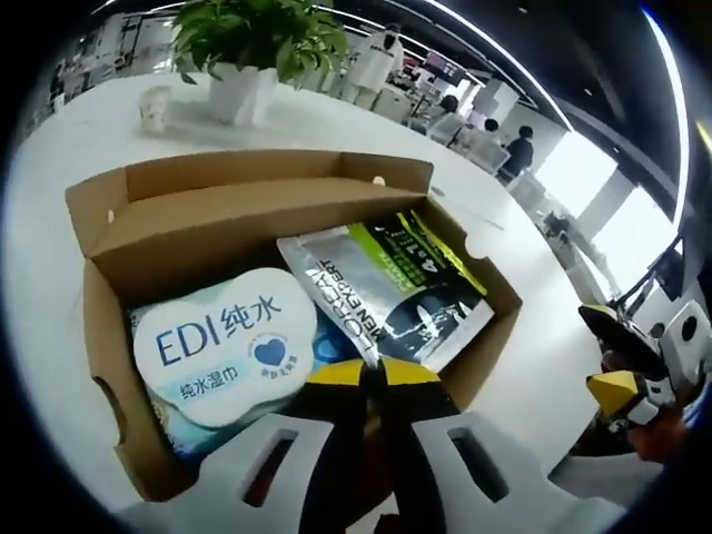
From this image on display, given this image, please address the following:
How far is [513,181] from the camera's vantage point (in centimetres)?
290.6

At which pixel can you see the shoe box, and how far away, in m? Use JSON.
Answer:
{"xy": [200, 210], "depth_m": 0.120}

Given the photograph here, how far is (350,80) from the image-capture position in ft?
6.77

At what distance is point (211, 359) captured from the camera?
0.288ft

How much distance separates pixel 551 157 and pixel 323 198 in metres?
6.28

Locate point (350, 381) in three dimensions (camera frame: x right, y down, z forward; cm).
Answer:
(-0.6, 5.1, 8.9)

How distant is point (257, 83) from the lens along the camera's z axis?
0.31 metres

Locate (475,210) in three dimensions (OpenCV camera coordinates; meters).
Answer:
(0.282, -0.124, 0.556)

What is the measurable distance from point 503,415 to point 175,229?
1.123 ft

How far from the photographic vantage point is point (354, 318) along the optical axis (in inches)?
5.31

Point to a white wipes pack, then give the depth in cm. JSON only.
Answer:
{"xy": [224, 345], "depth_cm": 9.5}

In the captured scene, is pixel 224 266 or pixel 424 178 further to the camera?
pixel 424 178

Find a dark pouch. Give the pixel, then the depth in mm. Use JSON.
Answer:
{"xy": [388, 295], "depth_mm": 157}

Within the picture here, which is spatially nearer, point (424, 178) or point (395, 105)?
point (424, 178)

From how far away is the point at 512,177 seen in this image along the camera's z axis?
2829 mm

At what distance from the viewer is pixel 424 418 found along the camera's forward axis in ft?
0.20

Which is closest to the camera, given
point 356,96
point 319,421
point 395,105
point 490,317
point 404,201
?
point 319,421

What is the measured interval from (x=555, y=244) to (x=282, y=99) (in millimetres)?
5023

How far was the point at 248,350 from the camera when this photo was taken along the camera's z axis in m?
0.10

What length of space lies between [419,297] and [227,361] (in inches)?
5.19
